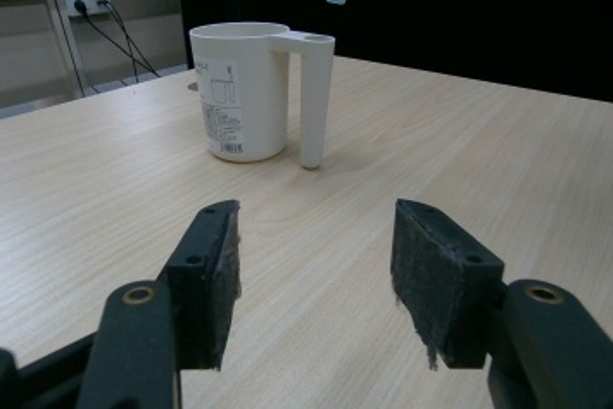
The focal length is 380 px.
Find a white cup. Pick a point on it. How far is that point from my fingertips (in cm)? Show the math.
Where the fingertips would meet: at (318, 227), depth ≈ 11.4 cm
White cup: at (242, 50), depth ≈ 25.8 cm
Ahead = object depth - fingertip depth = 25.8 - 11.4 = 14.4 cm
Right of the fingertips ≈ -4.0 cm
Down from the fingertips ≈ -11.2 cm
Distance = √(ahead² + right² + down²) = √(14.4² + (-4.0)² + (-11.2)²) = 18.7 cm
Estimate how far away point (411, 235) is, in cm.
9.3
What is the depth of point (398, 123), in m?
0.388
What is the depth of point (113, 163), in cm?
31.1
